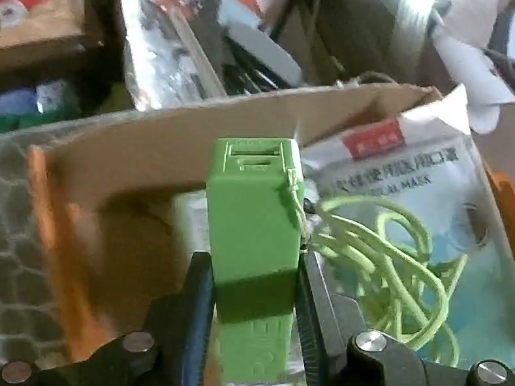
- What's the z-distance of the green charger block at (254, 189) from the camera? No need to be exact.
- 10 cm
